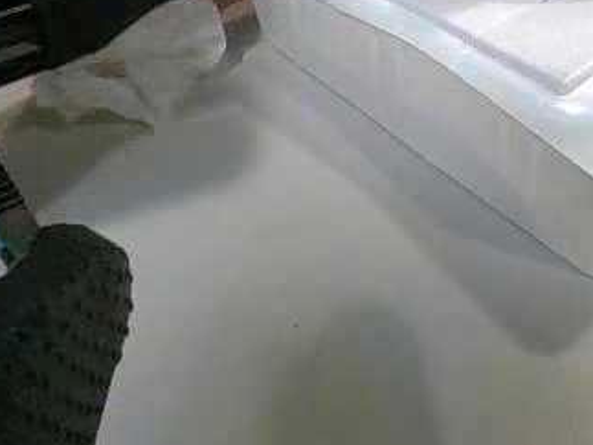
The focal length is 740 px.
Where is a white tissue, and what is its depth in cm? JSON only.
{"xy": [136, 79], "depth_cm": 22.2}
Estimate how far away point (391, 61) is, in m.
0.185
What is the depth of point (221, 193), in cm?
19.0
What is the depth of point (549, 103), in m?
0.153
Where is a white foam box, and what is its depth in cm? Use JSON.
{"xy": [581, 72], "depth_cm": 15.5}
